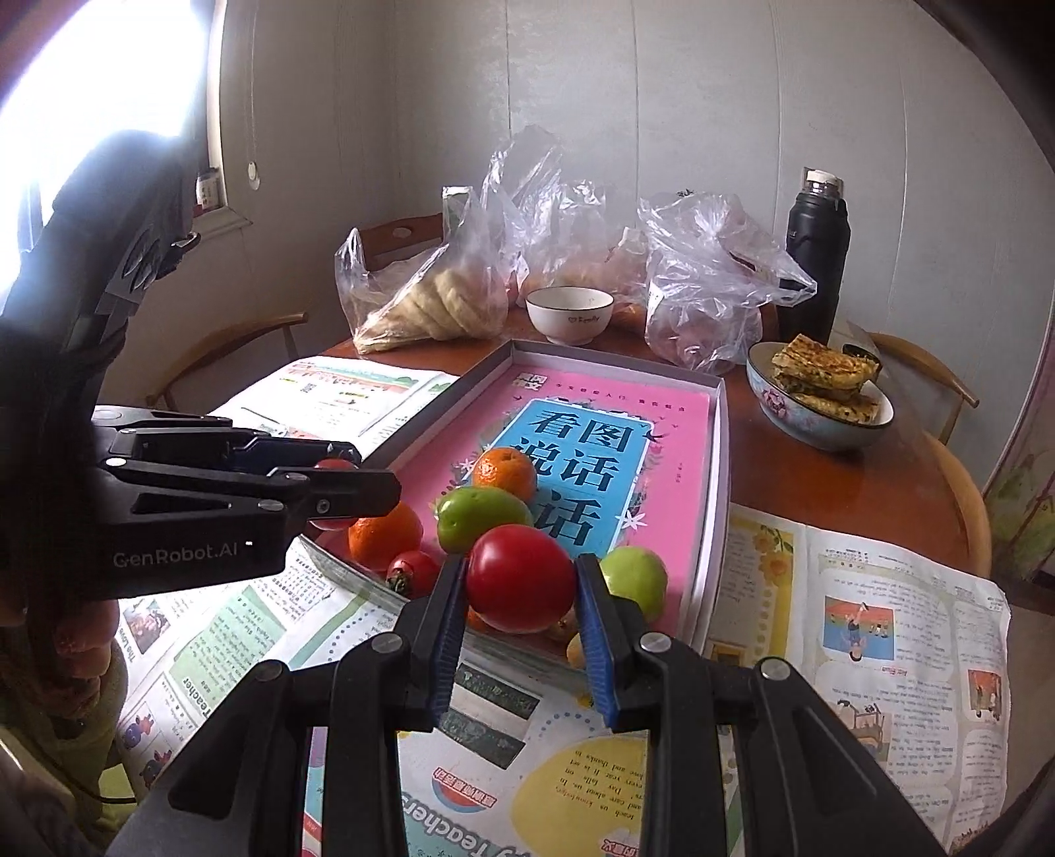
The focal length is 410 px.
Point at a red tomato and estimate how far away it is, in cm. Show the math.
Pixel: (521, 575)
Edge pixels: (466, 578), (575, 578)
Size in the image = 575 - 466 = 109 px
Physical size ~ 3.0 cm
Distance = focal length * physical size / size in the image = 410 * 3.0 / 109 = 11.3 cm
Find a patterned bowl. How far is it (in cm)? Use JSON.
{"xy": [811, 426], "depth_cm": 29.9}
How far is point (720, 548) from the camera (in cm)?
19.4
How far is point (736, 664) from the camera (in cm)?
17.6
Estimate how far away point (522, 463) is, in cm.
25.1
